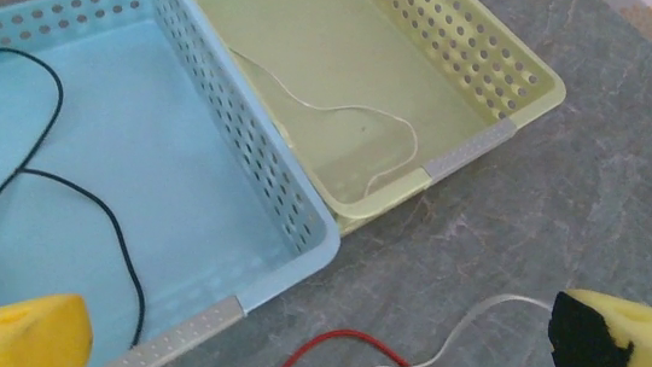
Is the gripper located left or right of the yellow-green basket at (360, 21) in the camera view?

left

Based on the image, should the gripper go left or right to approach the blue basket at (162, 132)?

left

Judging by depth from the camera, is the small metal strip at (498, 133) farther or closer than the yellow-green basket at (360, 21)?

closer

I need the small metal strip at the blue basket at (162, 132). Do I move it left or right in the picture?

left

Quick one: in the image, is the blue basket at (162, 132) down or up from the yellow-green basket at (360, 21)?

down

Up or down in the image: which way must the small metal strip move to reach the yellow-green basket at (360, 21)?

up

If the gripper moves 10 cm forward, will its fingertips undershoot the blue basket at (162, 132)? Yes or no?

yes

